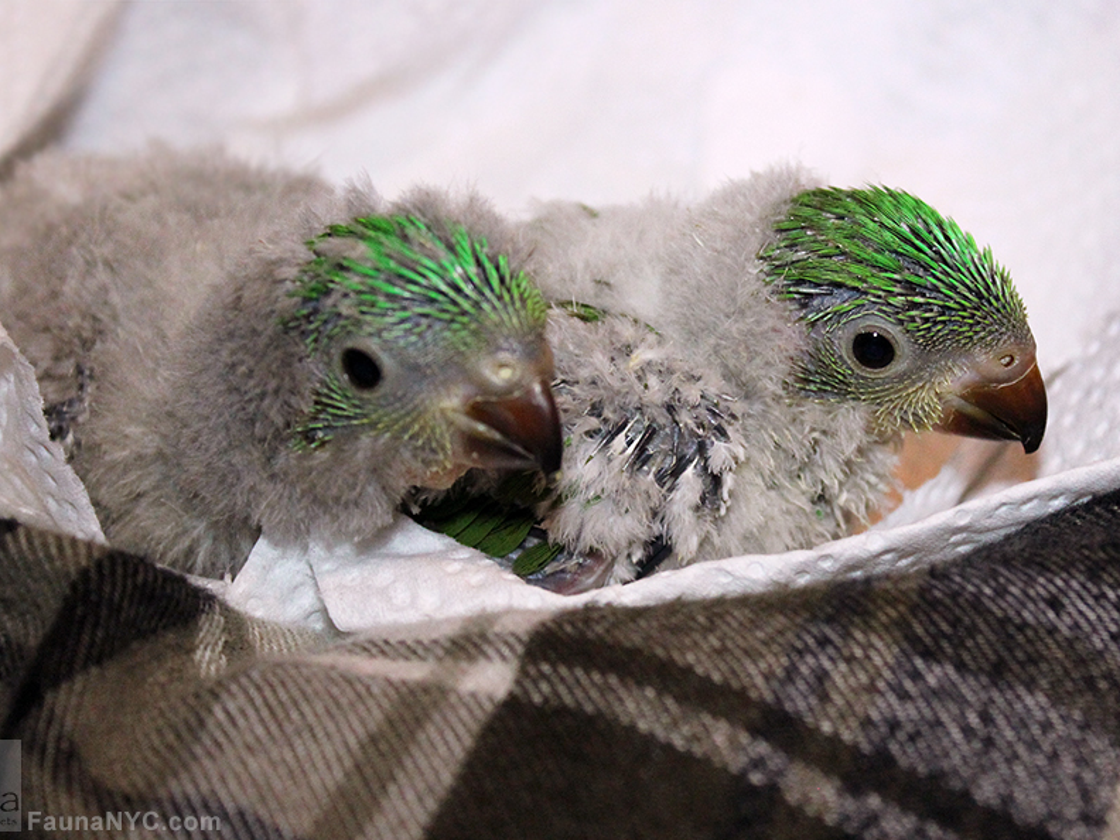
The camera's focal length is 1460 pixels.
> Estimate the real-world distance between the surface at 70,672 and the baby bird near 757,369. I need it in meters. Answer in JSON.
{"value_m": 0.08}
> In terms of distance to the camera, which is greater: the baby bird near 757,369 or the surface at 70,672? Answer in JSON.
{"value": "baby bird near 757,369"}
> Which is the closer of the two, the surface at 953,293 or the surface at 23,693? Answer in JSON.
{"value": "surface at 23,693"}
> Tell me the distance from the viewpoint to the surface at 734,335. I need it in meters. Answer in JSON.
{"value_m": 0.17}
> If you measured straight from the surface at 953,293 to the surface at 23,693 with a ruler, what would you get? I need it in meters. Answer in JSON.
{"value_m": 0.11}
